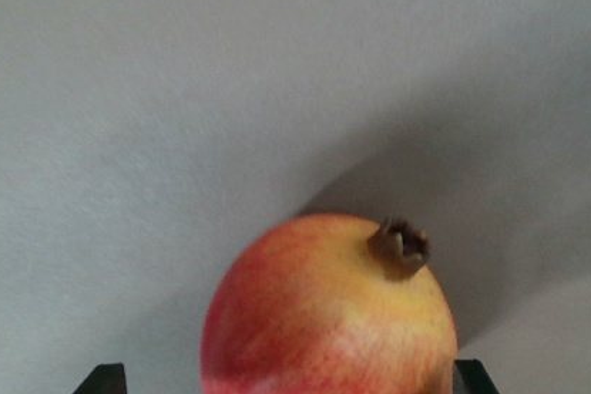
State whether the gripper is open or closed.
The gripper is open.
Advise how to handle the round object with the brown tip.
Grip its sides gently but firmly.
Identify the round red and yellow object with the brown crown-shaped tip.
It looks like a pomegranate.
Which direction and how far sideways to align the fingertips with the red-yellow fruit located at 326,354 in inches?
0.4 to the right
